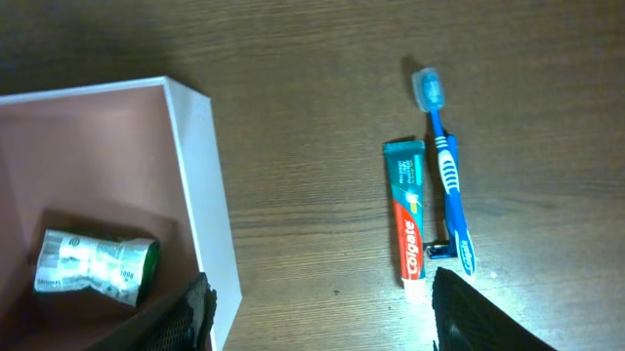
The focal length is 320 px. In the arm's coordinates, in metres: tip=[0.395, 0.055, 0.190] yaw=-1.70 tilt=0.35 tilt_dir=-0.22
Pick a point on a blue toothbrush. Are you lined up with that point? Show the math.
Blue toothbrush: at (426, 82)
Going straight down, the gripper lands at: (304, 195)
Gap right in the image ≈ 0.102 m
Gap up in the image ≈ 0.099 m
Image right, in the arm's axes = (cos(yaw), sin(yaw)) = (cos(-1.70), sin(-1.70)) = (-0.129, -0.992)
Image up, in the arm's axes = (-sin(yaw), cos(yaw)) = (0.992, -0.129)
Move = gap right × image right + gap up × image up = 0.102 × (-0.129, -0.992) + 0.099 × (0.992, -0.129) = (0.085, -0.114) m
Goal = tip + move = (0.395, 0.055) + (0.085, -0.114) = (0.480, -0.059) m
Length of the move = √(0.085² + (-0.114)²) = 0.142 m
Lined up (within 0.02 m)? 0.142 ≥ 0.02, so no
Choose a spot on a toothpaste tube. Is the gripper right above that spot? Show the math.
Toothpaste tube: at (404, 152)
Going straight down, the gripper lands at: (304, 195)
Gap right in the image ≈ 0.090 m
Gap up in the image ≈ 0.040 m
Image right, in the arm's axes = (cos(yaw), sin(yaw)) = (cos(-1.70), sin(-1.70)) = (-0.129, -0.992)
Image up, in the arm's axes = (-sin(yaw), cos(yaw)) = (0.992, -0.129)
Move = gap right × image right + gap up × image up = 0.090 × (-0.129, -0.992) + 0.040 × (0.992, -0.129) = (0.028, -0.094) m
Goal = tip + move = (0.395, 0.055) + (0.028, -0.094) = (0.423, -0.039) m
Length of the move = √(0.028² + (-0.094)²) = 0.098 m
Lined up (within 0.02 m)? 0.098 ≥ 0.02, so no
